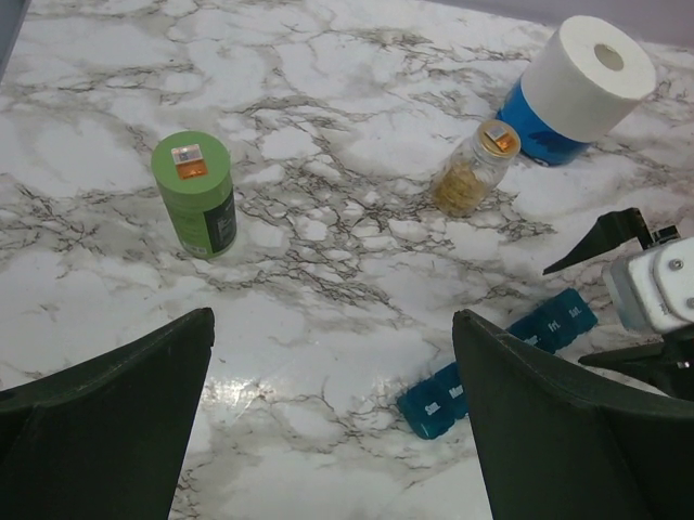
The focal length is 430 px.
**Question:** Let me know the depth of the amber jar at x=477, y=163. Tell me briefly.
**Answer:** It's roughly 0.361 m from the lens.

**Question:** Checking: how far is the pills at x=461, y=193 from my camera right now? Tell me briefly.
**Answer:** Depth: 0.394 m.

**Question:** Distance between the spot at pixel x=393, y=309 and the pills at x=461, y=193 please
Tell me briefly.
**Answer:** I get 0.125 m.

